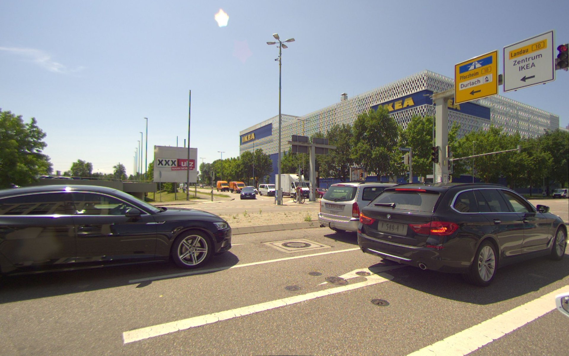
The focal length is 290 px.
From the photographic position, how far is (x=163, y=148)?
35386 millimetres

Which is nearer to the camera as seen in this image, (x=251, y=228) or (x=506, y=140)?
(x=251, y=228)

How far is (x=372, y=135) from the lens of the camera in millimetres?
64982

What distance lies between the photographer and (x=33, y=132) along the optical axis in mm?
25142

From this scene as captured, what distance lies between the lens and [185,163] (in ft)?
120

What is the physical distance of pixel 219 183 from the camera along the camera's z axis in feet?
238

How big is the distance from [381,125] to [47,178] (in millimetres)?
62963

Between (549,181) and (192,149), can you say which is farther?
(549,181)

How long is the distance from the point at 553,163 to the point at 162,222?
92.1m

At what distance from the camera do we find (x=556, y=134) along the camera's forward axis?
238 feet

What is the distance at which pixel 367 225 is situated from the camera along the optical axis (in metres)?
4.73

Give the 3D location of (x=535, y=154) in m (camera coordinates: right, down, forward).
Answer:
(50.77, -5.07, 59.65)

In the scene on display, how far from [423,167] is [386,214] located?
55928 mm

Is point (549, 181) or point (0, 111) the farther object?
point (549, 181)

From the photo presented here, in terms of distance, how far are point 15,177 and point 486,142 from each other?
7021 cm

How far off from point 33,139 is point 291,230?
27.9m

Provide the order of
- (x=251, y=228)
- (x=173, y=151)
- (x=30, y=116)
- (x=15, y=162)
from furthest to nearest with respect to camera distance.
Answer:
1. (x=173, y=151)
2. (x=30, y=116)
3. (x=15, y=162)
4. (x=251, y=228)

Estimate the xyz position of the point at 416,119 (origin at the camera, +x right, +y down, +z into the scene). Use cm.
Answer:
(2551, -1144, 5725)

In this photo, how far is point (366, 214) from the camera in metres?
4.64

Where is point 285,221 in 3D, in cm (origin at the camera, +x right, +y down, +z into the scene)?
(-4, 128, 950)

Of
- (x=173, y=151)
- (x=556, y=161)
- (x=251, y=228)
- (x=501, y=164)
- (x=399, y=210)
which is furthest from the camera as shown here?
(x=556, y=161)

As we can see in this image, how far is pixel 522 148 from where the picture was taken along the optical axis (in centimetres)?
6074

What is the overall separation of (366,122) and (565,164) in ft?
167
